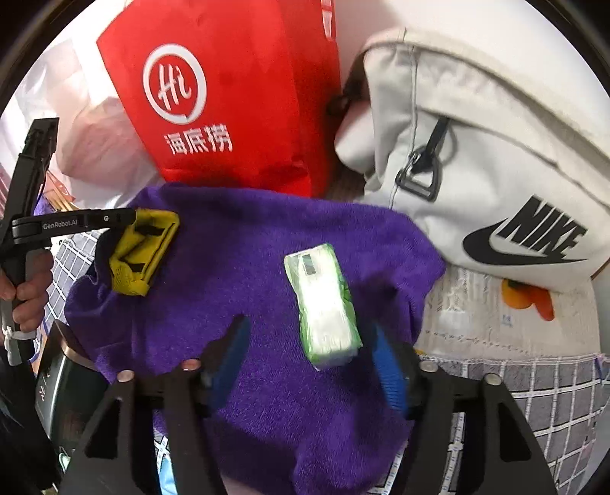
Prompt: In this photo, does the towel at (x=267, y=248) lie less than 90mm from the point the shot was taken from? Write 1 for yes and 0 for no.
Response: 0

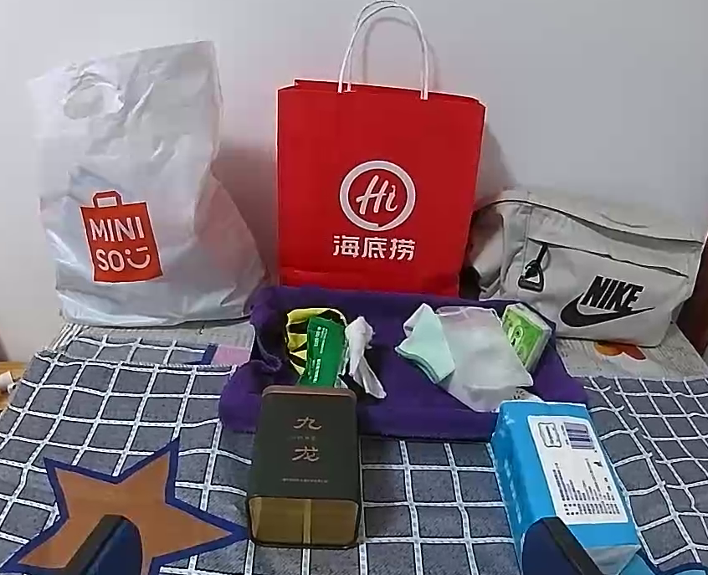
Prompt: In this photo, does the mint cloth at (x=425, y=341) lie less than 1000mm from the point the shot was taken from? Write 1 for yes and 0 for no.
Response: 1

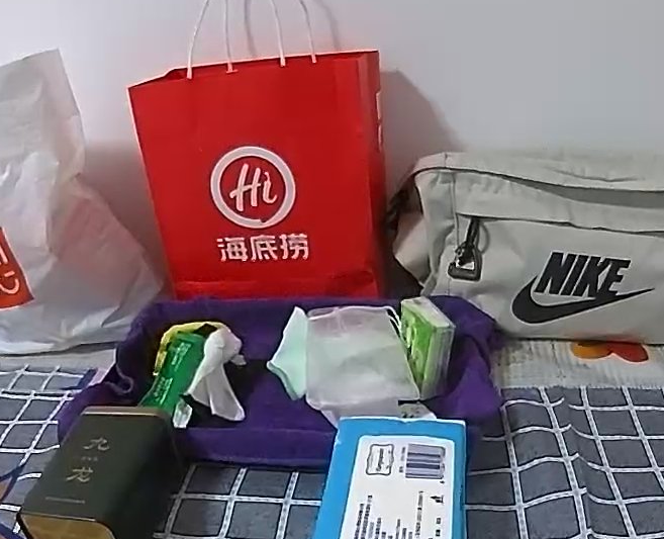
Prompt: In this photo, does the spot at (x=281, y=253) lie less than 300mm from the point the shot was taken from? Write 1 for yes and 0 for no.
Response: 0

